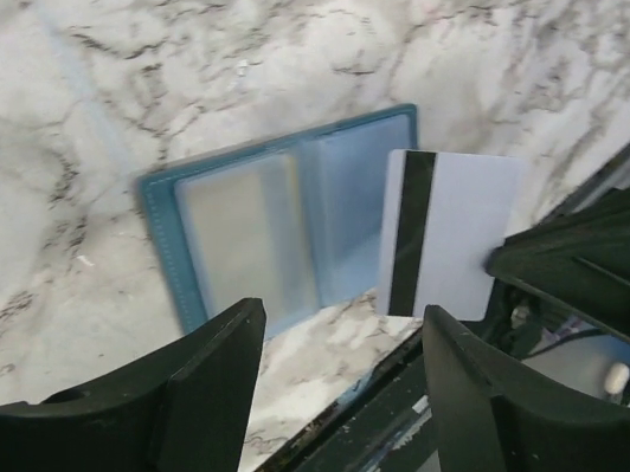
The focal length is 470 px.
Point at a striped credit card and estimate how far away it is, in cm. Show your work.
Pixel: (448, 201)
Edges: (383, 230), (502, 240)
Size in pixels = √((502 − 383)² + (240 − 230)²) = 119 px
Actual size ≈ 5.1 cm
Depth = focal length × actual size / size in pixels = 470 × 5.1 / 119 = 20.1 cm
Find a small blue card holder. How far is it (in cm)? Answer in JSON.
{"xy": [275, 219], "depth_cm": 22.5}
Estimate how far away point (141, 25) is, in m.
0.169
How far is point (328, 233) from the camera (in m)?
0.249
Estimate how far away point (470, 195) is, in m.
0.188
